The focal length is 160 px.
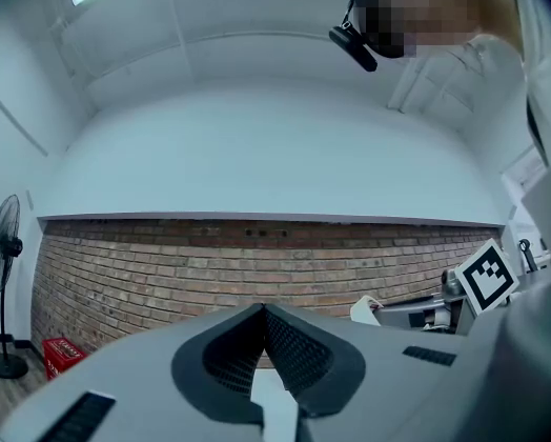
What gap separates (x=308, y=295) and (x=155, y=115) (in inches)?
78.09

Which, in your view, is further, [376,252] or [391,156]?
[391,156]

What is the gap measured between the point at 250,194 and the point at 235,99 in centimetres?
107.9

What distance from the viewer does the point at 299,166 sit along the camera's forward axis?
0.92 meters

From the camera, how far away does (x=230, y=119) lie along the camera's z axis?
1087 mm

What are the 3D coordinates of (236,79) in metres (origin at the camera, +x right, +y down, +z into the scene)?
(-0.433, -1.620, 1.433)

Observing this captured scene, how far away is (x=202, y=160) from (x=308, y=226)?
77.3cm

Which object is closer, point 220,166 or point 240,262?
point 240,262

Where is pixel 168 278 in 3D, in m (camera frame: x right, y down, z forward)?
(-0.599, 0.322, 0.755)

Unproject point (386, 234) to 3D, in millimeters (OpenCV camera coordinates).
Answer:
(745, 85, 946)

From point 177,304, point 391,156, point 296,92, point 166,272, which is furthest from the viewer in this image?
point 296,92

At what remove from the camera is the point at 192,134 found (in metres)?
1.01

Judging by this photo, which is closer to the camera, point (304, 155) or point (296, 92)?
point (304, 155)

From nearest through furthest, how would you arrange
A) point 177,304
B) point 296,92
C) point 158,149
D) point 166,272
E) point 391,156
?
point 177,304 → point 166,272 → point 158,149 → point 391,156 → point 296,92

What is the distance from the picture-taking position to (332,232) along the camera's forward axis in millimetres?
925

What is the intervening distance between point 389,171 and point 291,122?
805mm

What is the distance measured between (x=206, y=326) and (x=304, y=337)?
0.166 feet

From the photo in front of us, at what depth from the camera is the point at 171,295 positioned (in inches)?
28.34

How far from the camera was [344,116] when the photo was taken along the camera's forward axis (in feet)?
3.99

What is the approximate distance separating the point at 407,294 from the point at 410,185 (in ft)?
2.48

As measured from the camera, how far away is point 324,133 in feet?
3.54

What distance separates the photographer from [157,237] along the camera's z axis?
84.8 cm

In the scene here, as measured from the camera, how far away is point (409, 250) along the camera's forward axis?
0.91 m
